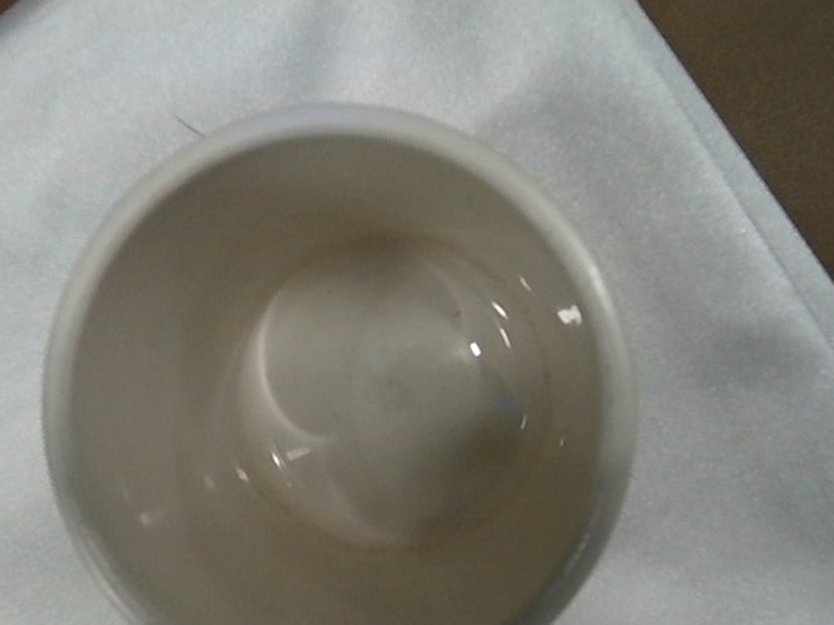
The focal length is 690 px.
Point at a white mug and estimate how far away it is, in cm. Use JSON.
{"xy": [339, 390], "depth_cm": 16.9}
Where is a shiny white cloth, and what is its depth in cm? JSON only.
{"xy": [760, 613], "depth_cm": 17.5}
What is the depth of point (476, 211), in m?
0.12
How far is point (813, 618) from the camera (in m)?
0.17
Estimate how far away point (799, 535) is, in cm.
17.2
